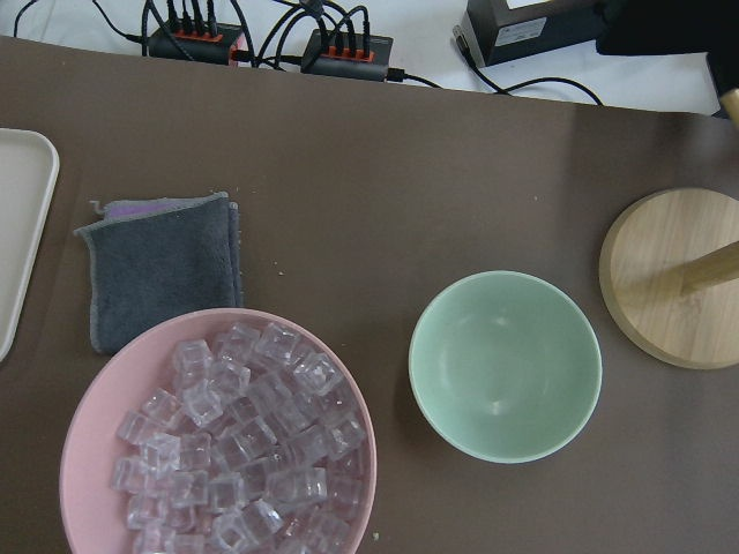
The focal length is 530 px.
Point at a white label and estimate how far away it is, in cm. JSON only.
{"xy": [529, 29], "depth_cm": 55.4}
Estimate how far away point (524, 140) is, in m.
0.47
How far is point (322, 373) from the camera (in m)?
0.34
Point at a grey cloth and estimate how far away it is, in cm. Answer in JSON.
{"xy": [165, 253], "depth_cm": 45.3}
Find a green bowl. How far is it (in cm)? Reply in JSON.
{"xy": [504, 360], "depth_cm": 41.9}
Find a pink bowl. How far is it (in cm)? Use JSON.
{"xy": [94, 508], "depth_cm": 34.8}
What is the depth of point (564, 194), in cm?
46.0
